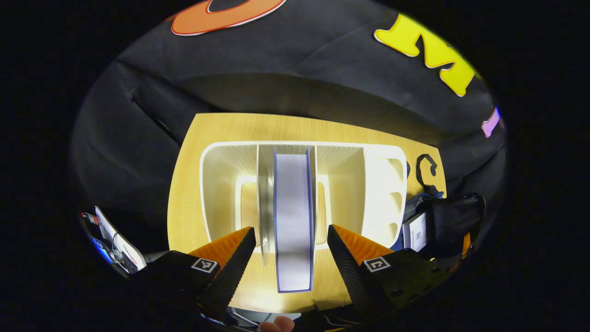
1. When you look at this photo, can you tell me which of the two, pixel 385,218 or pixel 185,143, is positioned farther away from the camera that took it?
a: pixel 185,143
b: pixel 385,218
a
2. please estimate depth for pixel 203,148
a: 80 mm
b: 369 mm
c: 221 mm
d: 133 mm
b
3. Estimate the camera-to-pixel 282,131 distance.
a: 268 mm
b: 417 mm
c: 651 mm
b
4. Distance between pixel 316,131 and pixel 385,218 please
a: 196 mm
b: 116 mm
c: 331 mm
c
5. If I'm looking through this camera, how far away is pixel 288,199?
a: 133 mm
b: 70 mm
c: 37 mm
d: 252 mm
a
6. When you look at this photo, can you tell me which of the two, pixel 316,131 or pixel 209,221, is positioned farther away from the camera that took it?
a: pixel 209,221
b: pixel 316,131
b
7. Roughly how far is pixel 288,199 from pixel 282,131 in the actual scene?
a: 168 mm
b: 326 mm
b
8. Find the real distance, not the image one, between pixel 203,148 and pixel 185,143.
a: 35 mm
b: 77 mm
b
